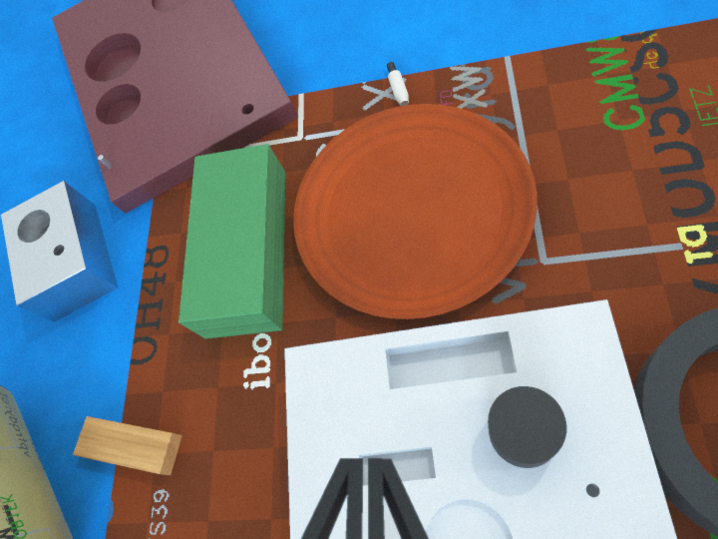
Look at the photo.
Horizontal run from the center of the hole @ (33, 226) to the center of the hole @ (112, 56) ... 15.6 centimetres
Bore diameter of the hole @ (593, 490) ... 0.5 centimetres
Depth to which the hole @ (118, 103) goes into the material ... 1.2 centimetres
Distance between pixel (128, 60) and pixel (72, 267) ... 19.8 centimetres
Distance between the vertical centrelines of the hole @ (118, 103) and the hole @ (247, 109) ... 10.7 centimetres
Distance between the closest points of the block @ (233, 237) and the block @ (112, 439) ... 5.7 centimetres
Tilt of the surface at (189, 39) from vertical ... 90 degrees
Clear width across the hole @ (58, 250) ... 0.8 centimetres
